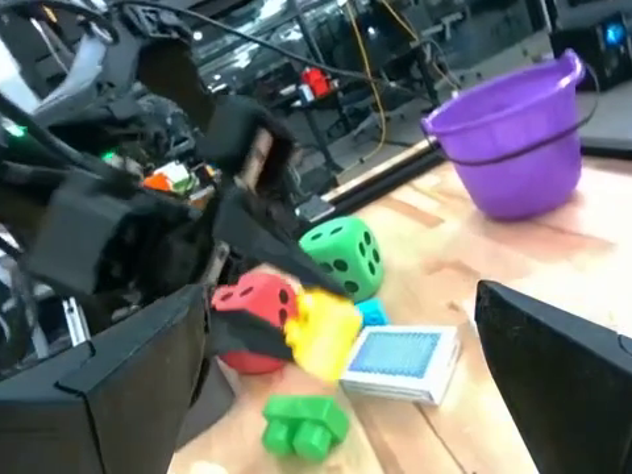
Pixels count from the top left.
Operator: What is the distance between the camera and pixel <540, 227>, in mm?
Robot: approximately 455 mm
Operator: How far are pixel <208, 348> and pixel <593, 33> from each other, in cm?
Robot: approximately 338.7 cm
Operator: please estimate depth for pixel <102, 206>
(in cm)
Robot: approximately 18.6 cm
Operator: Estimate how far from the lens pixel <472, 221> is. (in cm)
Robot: approximately 53.4 cm
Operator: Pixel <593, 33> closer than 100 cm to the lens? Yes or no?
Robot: no
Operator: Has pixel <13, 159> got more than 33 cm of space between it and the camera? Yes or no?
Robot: no
